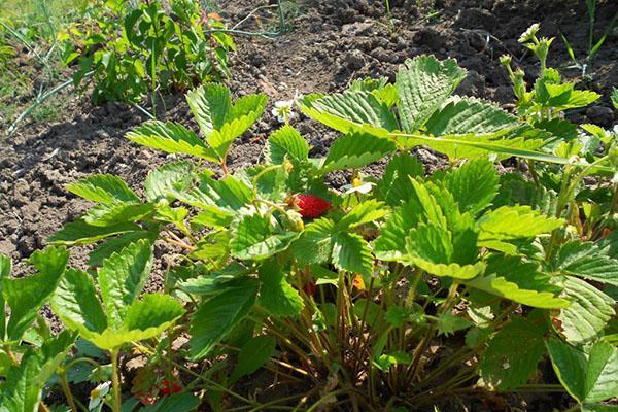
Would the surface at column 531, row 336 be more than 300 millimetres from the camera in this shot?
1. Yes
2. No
1. Yes
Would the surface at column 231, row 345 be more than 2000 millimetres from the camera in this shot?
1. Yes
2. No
2. No
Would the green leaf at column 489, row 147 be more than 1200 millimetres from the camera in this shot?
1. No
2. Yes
1. No
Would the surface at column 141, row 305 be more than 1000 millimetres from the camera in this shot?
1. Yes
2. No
2. No
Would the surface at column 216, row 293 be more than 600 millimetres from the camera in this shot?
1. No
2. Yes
2. Yes
